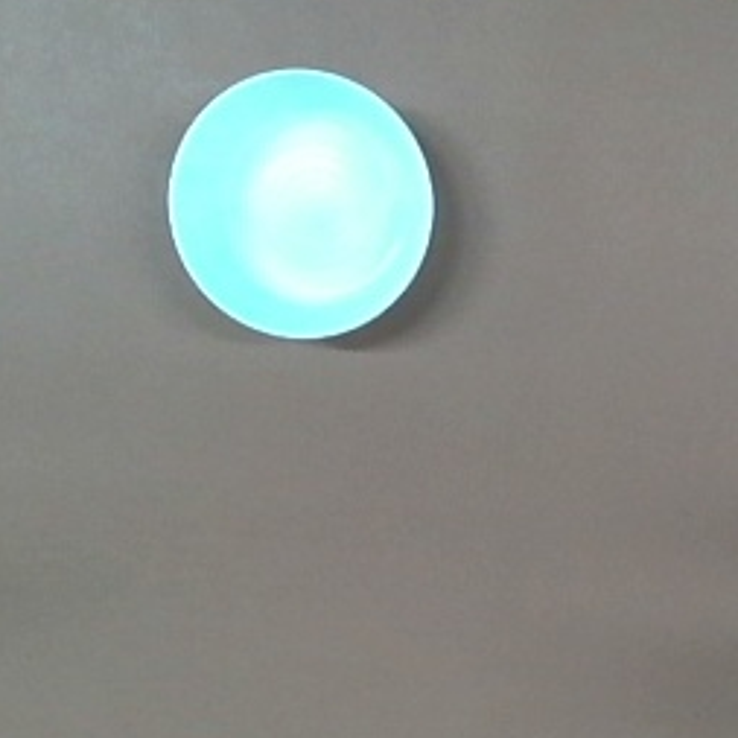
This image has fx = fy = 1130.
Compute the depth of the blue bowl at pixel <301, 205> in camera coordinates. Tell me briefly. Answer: Roughly 54.1 cm from the viewpoint.
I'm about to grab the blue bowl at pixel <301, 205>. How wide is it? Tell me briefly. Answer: Around 12.4 cm, I'd say.
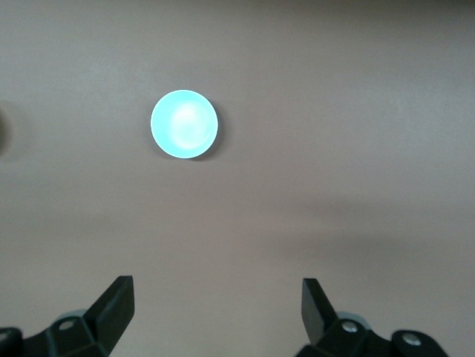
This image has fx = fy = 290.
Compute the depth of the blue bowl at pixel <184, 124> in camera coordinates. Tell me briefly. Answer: Roughly 54.4 cm from the viewpoint.
